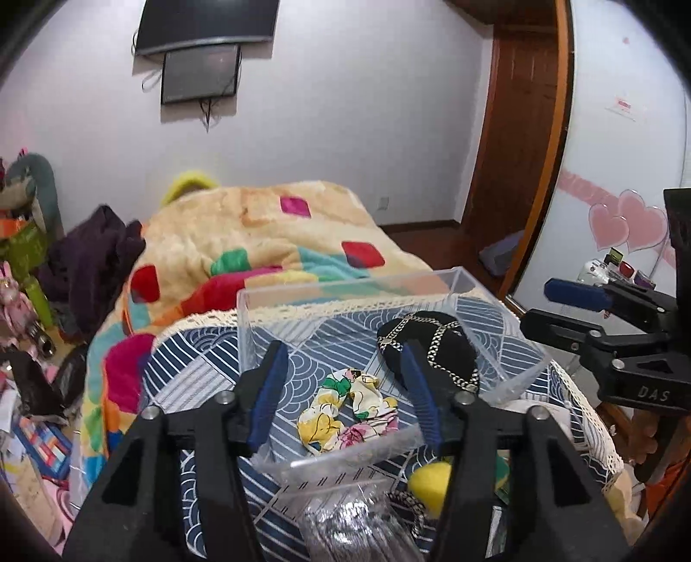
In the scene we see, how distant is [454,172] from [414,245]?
2.549 ft

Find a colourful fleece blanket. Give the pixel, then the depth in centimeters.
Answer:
(259,242), 57.4 centimeters

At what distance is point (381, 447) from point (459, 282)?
22.5 cm

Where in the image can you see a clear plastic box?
(346,294)

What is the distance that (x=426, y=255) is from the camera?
1843 millimetres

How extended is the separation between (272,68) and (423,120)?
43.43 inches

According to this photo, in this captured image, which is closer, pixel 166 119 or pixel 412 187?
pixel 166 119

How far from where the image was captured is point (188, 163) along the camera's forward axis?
1.13 metres

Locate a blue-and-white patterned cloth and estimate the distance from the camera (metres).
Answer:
(207, 355), 0.243 metres

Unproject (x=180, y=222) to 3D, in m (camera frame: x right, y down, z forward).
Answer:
(-0.436, -0.150, 0.591)

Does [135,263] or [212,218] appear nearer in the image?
[135,263]

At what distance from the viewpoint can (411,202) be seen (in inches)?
78.56

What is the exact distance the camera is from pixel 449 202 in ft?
7.19

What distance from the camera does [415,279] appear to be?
11.49 inches

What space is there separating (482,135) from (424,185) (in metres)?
0.72

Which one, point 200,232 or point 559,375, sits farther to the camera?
point 200,232

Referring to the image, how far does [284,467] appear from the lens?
0.371ft

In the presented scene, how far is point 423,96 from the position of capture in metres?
1.49

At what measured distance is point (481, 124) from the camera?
1756mm

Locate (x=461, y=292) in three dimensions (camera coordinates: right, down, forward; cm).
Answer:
(14.1, 1.5, 30.2)
